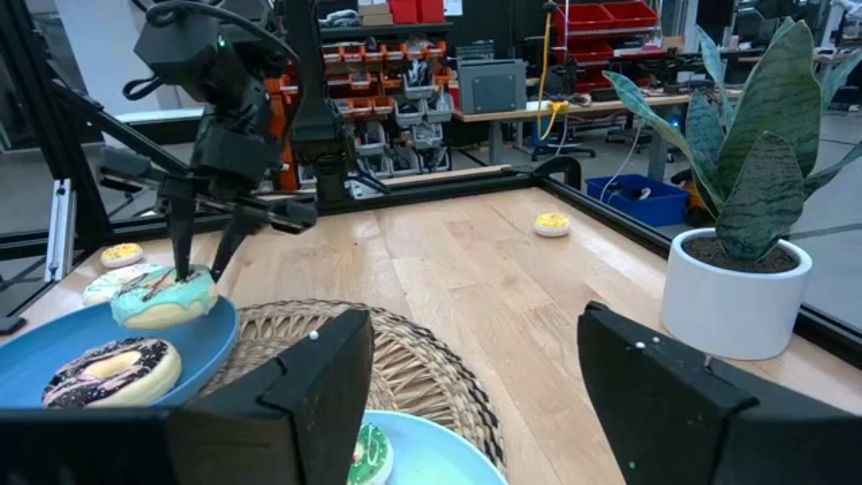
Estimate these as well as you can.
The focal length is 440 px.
Input: remaining fingertip advance to the plant pot seen at x=729, y=309, in cm? Return JSON.
Output: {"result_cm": 19.5}
Input: how to center the jaws on the light blue plate seen at x=49, y=345? left or right, up or down, how much
Measure in cm. Return JSON. Use signs: + is left and down.
Output: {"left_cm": 33.7, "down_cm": 15.1}
Input: Distance and direction, both horizontal and vertical, from the gripper's aim to the donut seen at x=124, y=372, in cm? Return JSON. Count left and down as positive.
Output: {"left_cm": 23.2, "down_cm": 13.6}
